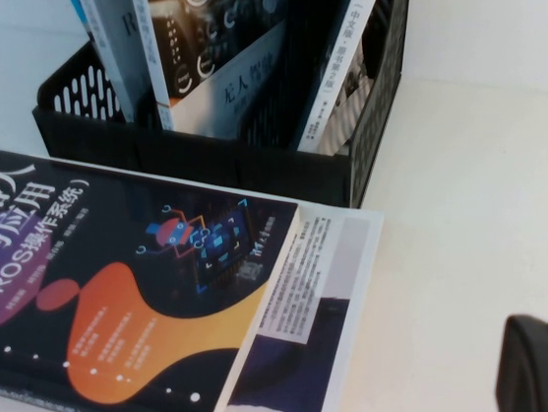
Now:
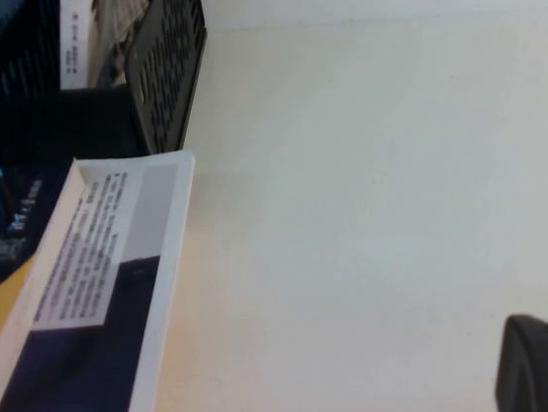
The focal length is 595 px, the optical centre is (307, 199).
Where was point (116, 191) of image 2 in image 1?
[322, 234]
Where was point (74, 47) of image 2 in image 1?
[317, 122]
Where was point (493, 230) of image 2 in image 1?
out of view
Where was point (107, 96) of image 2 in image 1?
[332, 162]
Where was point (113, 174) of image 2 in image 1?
[320, 218]
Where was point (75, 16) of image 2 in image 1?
[325, 103]
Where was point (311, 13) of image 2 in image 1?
[499, 77]
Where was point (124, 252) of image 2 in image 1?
[324, 289]
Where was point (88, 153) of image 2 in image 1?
[304, 196]
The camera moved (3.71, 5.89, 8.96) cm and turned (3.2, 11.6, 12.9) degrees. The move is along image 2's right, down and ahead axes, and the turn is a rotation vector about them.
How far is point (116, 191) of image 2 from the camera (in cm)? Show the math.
In image 1: (322, 234)
Lens distortion: small
With the camera's turn undone = (322, 234) rotated by (-3.2, -11.6, -12.9) degrees = (213, 277)
Shift in x = 213 - 116 = 97 px
Pixels from centre = 213 - 307 = -94 px
Depth = (focal length * move right - pixels from centre * move ahead) / shift = (595 * 3.71 - (-94) * 8.96) / 97 = (2207.45 - (-842.24)) / 97 = 3049.69 / 97 = 31.4 cm
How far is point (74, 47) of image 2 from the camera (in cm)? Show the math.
In image 1: (317, 122)
Lens distortion: small
With the camera's turn undone = (317, 122) rotated by (-3.2, -11.6, -12.9) degrees = (182, 168)
Shift in y = 168 - 47 = 121 px
Pixels from centre = 168 - 199 = -31 px
Depth = (focal length * move down - pixels from centre * move ahead) / shift = (595 * 5.89 - (-31) * 8.96) / 121 = (3504.55 - (-277.76)) / 121 = 3782.31 / 121 = 31.3 cm
